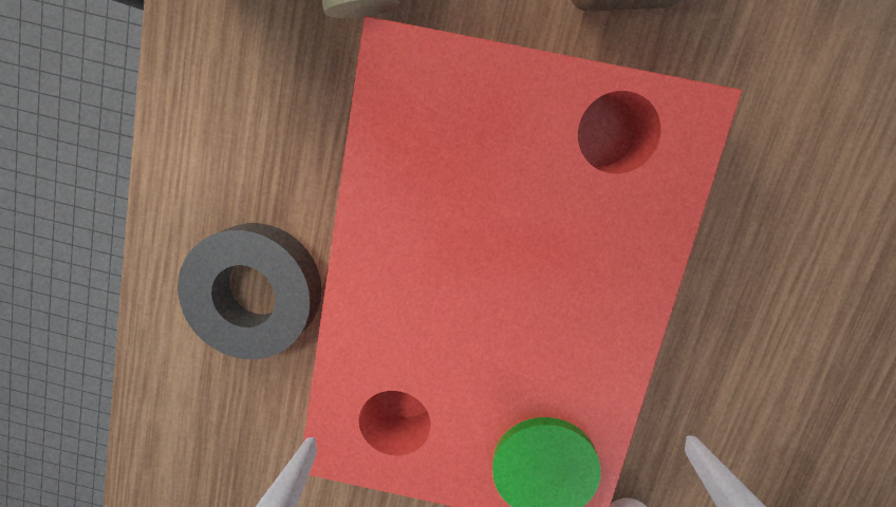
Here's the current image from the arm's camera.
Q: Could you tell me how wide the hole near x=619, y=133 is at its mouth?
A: 3.2 centimetres
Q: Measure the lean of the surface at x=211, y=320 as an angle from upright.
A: 90°
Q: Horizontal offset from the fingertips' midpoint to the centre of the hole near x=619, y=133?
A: 9.6 centimetres
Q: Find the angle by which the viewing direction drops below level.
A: 75°
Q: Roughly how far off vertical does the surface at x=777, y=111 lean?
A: 90°
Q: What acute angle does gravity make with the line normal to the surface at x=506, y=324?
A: 0°
